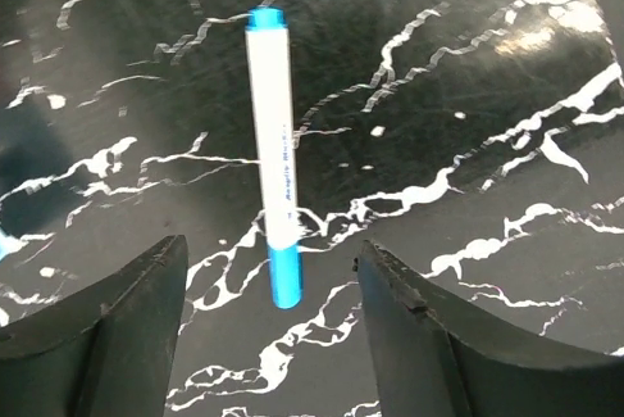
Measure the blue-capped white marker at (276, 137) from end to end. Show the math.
Real size ≈ 12.3 cm
Edges: (264, 7), (293, 305)
Apparent size = sqrt((293 - 264)^2 + (305 - 7)^2) = 299 px
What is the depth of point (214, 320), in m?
0.24
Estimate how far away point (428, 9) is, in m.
0.17
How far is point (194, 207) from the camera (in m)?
0.22
